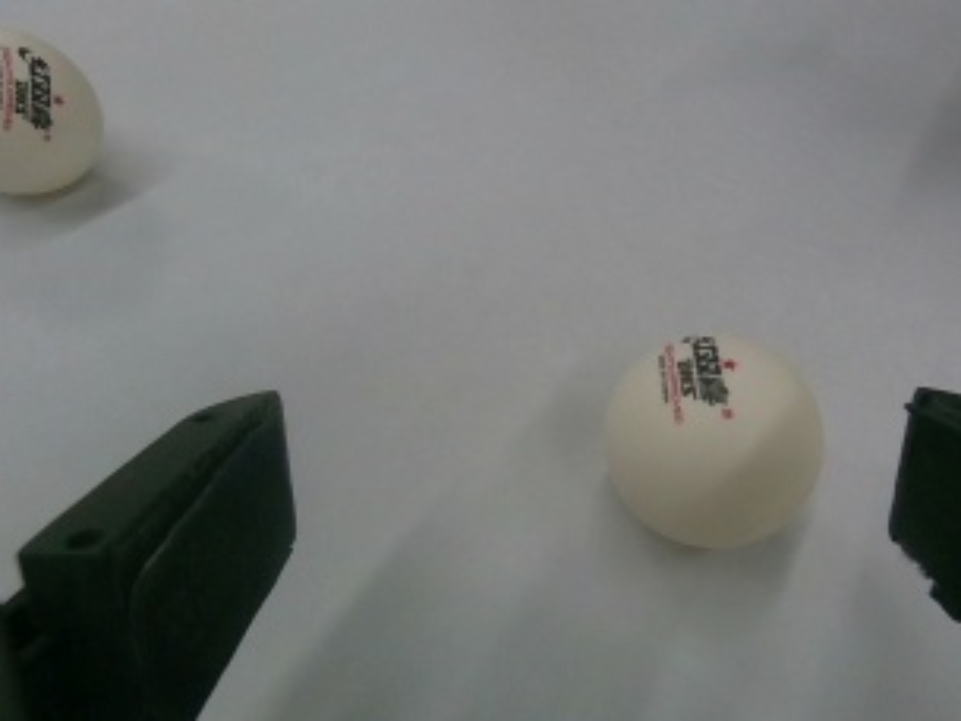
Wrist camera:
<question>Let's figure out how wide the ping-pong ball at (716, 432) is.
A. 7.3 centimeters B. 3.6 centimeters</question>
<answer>B. 3.6 centimeters</answer>
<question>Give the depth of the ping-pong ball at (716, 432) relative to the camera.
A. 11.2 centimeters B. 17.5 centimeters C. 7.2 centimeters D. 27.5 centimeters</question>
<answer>A. 11.2 centimeters</answer>
